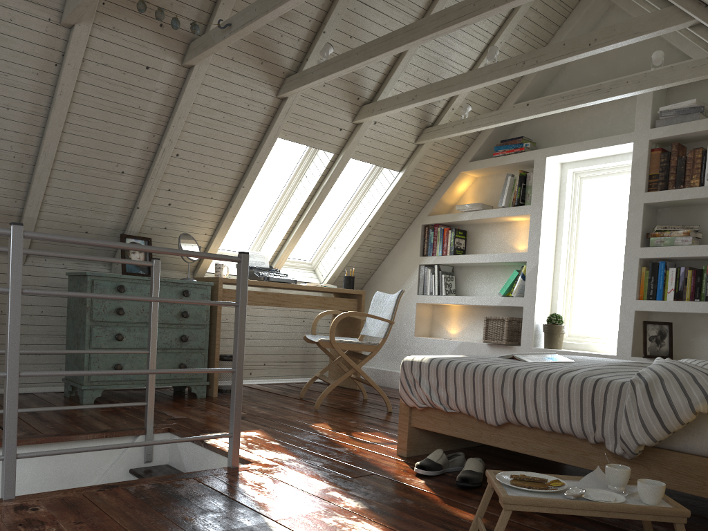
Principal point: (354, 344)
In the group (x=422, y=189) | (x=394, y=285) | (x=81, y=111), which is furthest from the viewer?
(x=394, y=285)

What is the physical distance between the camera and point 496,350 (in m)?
4.49

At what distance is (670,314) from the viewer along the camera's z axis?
3.77m

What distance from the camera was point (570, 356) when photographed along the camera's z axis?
3.23 m

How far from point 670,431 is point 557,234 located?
2.88 metres

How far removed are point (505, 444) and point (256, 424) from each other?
1443 mm

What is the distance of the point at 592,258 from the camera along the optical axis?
14.2 feet

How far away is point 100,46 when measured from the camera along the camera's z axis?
298 cm

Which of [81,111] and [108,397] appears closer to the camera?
[81,111]

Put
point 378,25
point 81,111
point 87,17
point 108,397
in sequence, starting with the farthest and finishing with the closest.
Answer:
1. point 108,397
2. point 378,25
3. point 81,111
4. point 87,17

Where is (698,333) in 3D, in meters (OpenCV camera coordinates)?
(2.07, -0.07, 3.65)

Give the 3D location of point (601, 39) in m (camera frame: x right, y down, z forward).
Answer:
(1.11, -1.37, 2.73)

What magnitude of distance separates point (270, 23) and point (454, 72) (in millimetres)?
1376

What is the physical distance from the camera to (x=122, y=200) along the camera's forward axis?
374 cm

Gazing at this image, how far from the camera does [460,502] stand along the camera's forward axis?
2.05m

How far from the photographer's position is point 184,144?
3.61 m

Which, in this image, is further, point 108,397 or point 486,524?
point 108,397

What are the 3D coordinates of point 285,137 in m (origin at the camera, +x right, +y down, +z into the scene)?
(-0.43, -1.32, 3.88)

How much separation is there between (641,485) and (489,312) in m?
3.32

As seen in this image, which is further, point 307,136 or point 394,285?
point 394,285

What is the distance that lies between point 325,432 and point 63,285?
6.82 ft

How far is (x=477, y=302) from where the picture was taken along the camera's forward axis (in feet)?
15.2

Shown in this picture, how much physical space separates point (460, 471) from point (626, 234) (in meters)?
2.18
